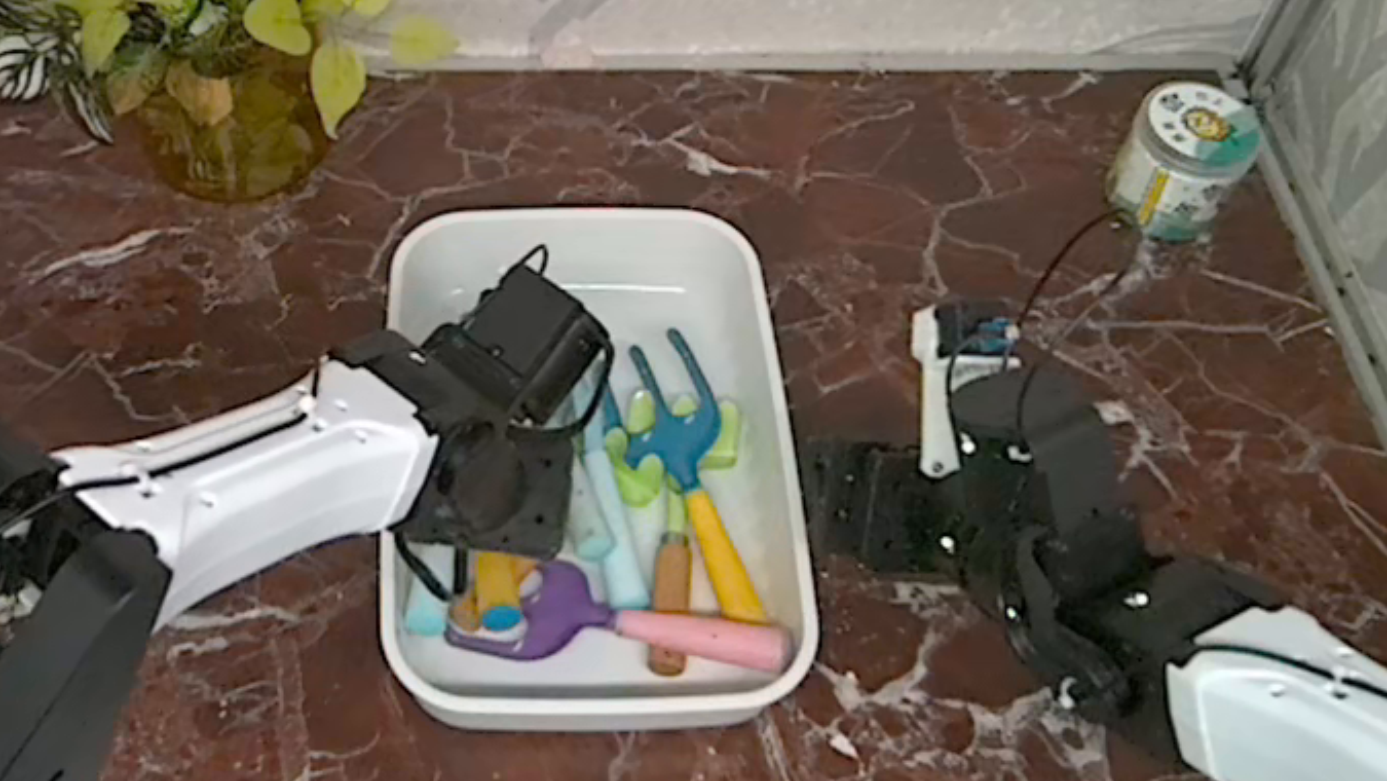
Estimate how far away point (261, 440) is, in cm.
59.1
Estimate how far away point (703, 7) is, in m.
1.230
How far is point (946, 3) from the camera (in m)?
1.232
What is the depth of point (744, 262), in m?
1.018
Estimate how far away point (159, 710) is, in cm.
89.5
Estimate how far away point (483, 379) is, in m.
0.739
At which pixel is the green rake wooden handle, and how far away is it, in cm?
(644, 471), 97.1 cm
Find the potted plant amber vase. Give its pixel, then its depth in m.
(216, 40), 1.015 m
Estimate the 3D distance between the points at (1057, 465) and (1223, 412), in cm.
45.2
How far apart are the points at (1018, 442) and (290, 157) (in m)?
0.635
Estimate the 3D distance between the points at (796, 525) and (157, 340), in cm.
45.9
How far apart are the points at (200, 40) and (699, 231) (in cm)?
36.3
